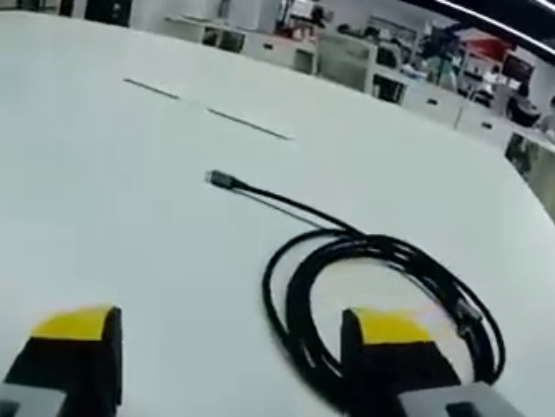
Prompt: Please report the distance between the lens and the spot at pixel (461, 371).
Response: 7.0 inches.

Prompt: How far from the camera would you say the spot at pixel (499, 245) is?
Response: 13.3 inches.

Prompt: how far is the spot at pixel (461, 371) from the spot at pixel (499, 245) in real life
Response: 8.6 inches.

